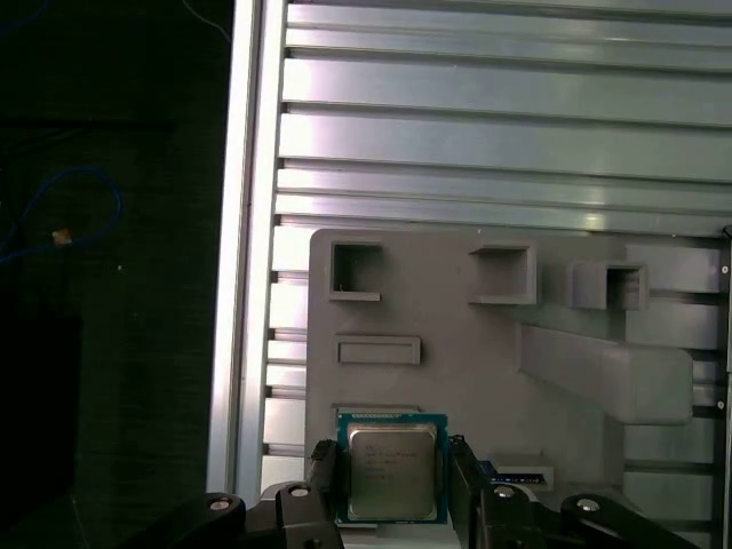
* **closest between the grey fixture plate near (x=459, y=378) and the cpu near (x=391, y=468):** the cpu
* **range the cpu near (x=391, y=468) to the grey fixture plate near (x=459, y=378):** 16.7 cm
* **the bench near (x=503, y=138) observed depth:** 31.8 cm
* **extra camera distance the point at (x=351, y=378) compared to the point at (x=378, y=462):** 15.8 cm
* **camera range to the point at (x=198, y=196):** 116.3 cm
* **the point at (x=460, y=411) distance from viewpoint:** 30.6 cm
